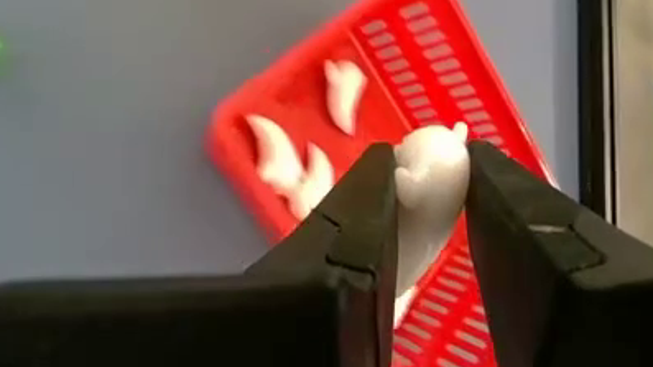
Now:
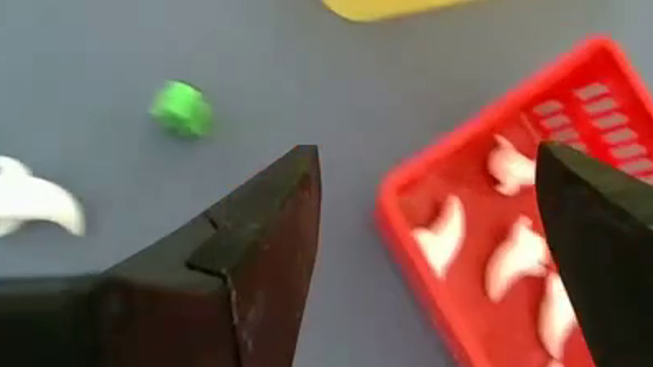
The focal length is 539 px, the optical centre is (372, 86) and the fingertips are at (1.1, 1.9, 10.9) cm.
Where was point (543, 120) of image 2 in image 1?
[370, 39]
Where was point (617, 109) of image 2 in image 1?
[437, 27]
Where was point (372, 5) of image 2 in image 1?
out of view
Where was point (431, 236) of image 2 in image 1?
[272, 165]
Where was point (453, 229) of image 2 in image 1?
[293, 155]
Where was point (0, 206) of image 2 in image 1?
out of view
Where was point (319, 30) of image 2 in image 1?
out of view
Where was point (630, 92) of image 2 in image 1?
[450, 12]
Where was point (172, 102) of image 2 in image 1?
out of view
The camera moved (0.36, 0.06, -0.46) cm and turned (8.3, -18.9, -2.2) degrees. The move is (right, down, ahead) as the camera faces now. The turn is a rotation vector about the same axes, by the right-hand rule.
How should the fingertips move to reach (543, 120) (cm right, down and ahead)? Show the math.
Match in image 1: (370, 39)
Lens distortion: small, but the shift is too small to rely on once the turn is undone
Depth ≈ 23.5 cm
Right of the camera = (x - centre x) * depth / focal length = (543 - 372) * 23.5 / 539 = 7.5 cm
Down from the camera = (y - centre y) * depth / focal length = (120 - 86) * 23.5 / 539 = 1.5 cm
Offset = (right, down, depth) - fingertips = (7.5, 1.5, 23.5) - (1.1, 1.9, 10.9) = (6.4, -0.4, 12.6) cm
Would the fingertips close on that exact spot? no
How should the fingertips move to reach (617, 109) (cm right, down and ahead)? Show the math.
Match in image 1: (437, 27)
Lens distortion: small, but the shift is too small to rely on once the turn is undone
Depth ≈ 21.0 cm
Right of the camera = (x - centre x) * depth / focal length = (617 - 372) * 21.0 / 539 = 9.5 cm
Down from the camera = (y - centre y) * depth / focal length = (109 - 86) * 21.0 / 539 = 0.9 cm
Offset = (right, down, depth) - fingertips = (9.5, 0.9, 21.0) - (1.1, 1.9, 10.9) = (8.4, -1.0, 10.1) cm
Would the fingertips close on that exact spot? no
